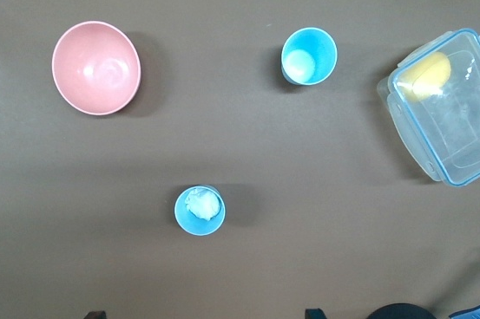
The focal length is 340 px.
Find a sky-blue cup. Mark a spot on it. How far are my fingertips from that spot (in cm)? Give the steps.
Where the fingertips would meet: at (207, 314), depth ≈ 16.4 cm
Sky-blue cup: at (309, 52), depth ≈ 52.7 cm
Ahead = object depth − fingertip depth = 52.7 − 16.4 = 36.3 cm
Right of the fingertips ≈ 13.7 cm
Down from the fingertips ≈ -28.0 cm
Straight-line distance = √(ahead² + right² + down²) = √(36.3² + 13.7² + (-28.0)²) = 47.8 cm
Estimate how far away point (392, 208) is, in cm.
58.2
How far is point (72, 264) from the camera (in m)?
0.61
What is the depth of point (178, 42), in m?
0.54
